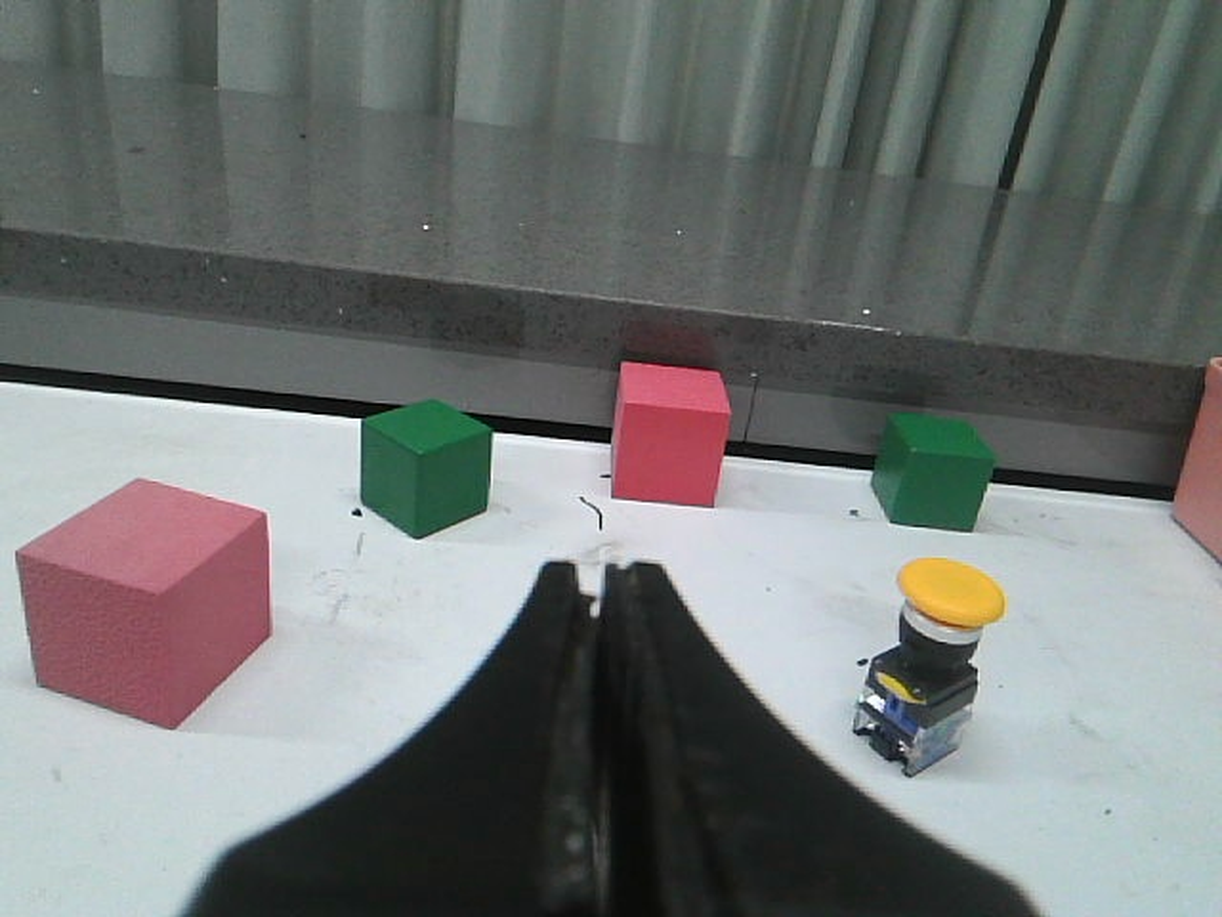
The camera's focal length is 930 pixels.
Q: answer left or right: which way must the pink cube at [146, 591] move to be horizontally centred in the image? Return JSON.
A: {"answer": "right"}
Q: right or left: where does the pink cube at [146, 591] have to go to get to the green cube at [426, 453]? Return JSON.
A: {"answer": "right"}
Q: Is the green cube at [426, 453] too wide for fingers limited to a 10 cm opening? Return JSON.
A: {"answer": false}
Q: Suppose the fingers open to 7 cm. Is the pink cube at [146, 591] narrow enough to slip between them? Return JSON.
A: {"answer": false}
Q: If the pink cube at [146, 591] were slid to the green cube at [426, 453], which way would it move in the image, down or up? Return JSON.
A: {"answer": "up"}
